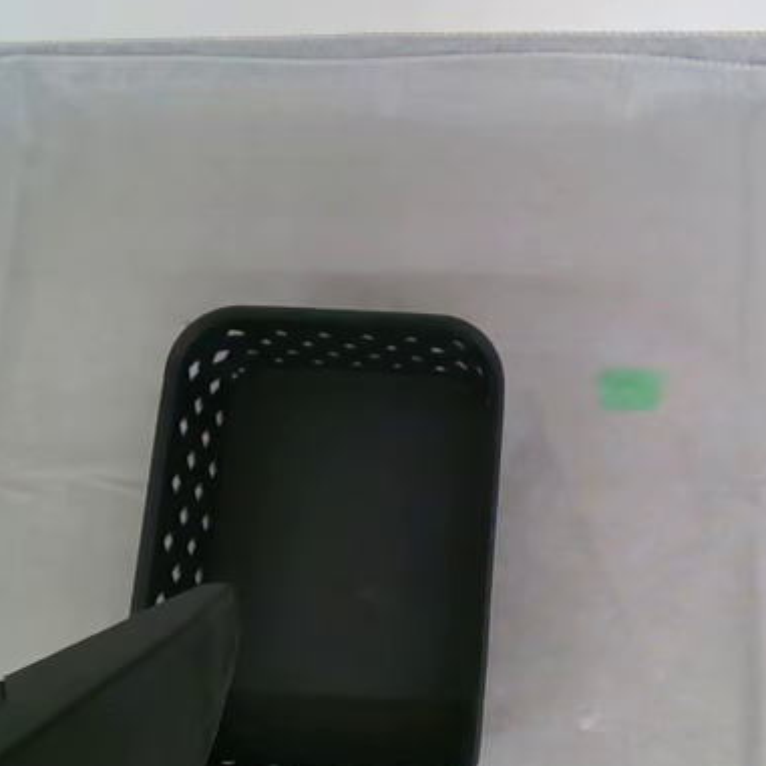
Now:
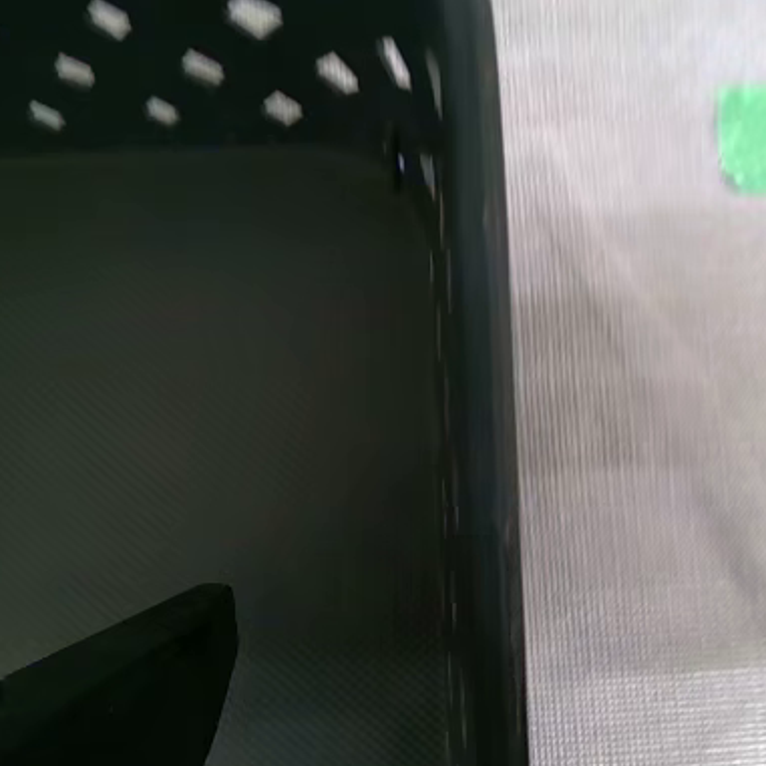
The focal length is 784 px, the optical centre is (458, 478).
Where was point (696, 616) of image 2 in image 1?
[570, 563]
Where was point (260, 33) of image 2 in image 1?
[438, 354]
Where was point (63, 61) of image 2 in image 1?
[372, 354]
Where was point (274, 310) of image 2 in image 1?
[428, 437]
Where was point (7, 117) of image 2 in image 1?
[344, 363]
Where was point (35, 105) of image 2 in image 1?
[356, 361]
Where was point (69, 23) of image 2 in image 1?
[379, 347]
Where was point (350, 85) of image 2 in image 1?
[464, 368]
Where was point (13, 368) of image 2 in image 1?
[332, 449]
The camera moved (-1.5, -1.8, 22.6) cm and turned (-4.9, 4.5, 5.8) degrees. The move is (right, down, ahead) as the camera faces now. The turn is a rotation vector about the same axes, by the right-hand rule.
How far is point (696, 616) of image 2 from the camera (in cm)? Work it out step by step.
Match in image 1: (570, 563)
Lens distortion: small
Corrected for the turn = (570, 563) rotated by (4.9, -4.5, -5.8) degrees = (512, 487)
Shift in x = 512 - 696 = -184 px
Pixels from centre = 512 - 458 = 54 px
Depth = (focal length * move right - pixels from centre * move ahead) / shift = (784 * (-1.5) - 54 * 22.6) / (-184) = (-1176 - 1220.4) / (-184) = -2396.4 / (-184) = 13.0 cm
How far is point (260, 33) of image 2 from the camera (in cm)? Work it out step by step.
Match in image 1: (438, 354)
Lens distortion: small
Corrected for the turn = (438, 354) rotated by (4.9, -4.5, -5.8) degrees = (359, 289)
Shift in y = 289 - 33 = 256 px
Pixels from centre = 289 - 478 = -189 px
Depth = (focal length * move down - pixels from centre * move ahead) / shift = (784 * (-1.8) - (-189) * 22.6) / 256 = (-1411.2 - (-4271.4)) / 256 = 2860.2 / 256 = 11.2 cm
